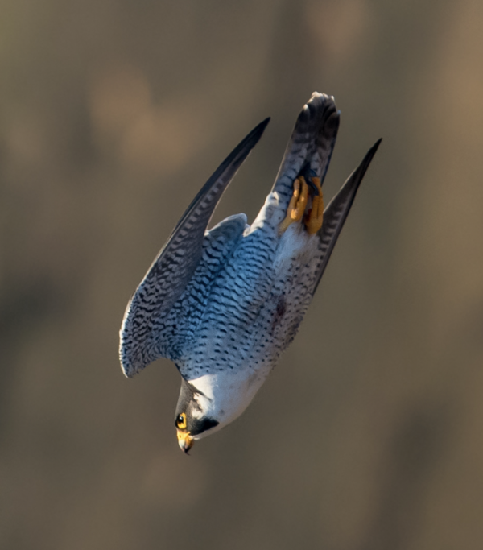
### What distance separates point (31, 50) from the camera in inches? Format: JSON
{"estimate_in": 39.7}

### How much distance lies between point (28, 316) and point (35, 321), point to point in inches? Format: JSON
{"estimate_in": 0.4}

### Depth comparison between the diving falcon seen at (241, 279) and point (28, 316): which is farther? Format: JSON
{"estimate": "point (28, 316)"}

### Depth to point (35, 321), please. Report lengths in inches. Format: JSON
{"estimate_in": 41.9}

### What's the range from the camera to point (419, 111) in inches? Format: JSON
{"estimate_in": 41.0}

